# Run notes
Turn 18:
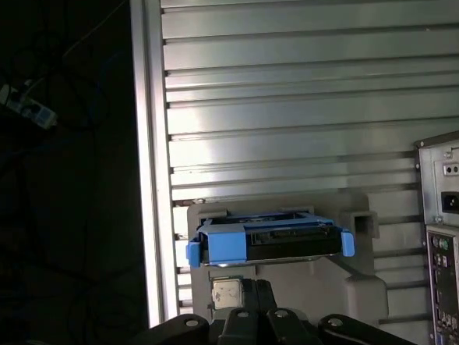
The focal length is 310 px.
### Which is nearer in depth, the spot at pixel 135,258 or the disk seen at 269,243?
the disk seen at 269,243

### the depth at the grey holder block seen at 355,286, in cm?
Roughly 22.5cm.

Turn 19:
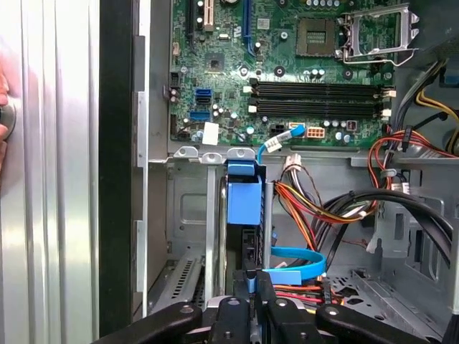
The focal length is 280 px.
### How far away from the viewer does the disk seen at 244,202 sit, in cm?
I'd estimate 17.9cm.

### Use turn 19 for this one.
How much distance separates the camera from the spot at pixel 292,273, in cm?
Roughly 16.7cm from the viewpoint.

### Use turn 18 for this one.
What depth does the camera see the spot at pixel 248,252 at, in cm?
It's about 21.5cm away.

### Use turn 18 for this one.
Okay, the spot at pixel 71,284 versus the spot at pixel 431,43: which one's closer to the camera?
The nearer one is the spot at pixel 431,43.

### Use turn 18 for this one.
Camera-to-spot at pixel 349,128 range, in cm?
Estimated at 37.7cm.

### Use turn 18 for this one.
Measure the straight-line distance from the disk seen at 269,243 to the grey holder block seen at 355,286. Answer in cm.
Looks like 7.4cm.

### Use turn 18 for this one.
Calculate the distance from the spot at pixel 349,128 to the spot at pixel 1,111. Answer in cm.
Close to 133.7cm.

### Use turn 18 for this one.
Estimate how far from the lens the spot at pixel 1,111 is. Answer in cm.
About 120.6cm from the camera.

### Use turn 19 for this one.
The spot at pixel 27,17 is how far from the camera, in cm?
It's about 33.0cm away.

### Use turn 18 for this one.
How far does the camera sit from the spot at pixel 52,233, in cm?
The camera is 119.2cm from the spot at pixel 52,233.

